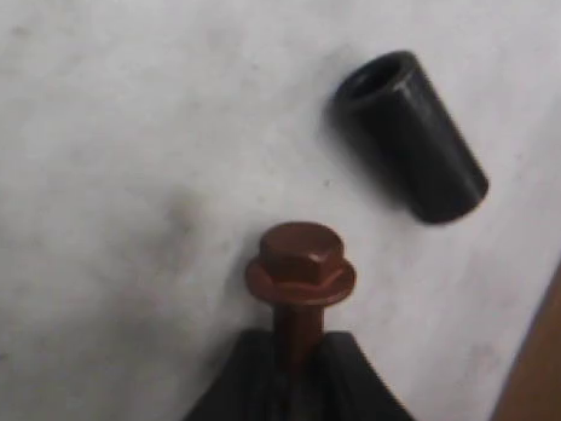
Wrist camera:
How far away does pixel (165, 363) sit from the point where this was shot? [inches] ~4.7 inches.
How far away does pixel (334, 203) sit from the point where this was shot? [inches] ~4.9 inches.
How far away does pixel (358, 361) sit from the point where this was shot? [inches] ~4.0 inches.
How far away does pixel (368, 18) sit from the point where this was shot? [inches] ~4.6 inches.
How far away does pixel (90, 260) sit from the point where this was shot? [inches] ~4.3 inches.
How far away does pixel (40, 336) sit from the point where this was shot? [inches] ~4.3 inches.
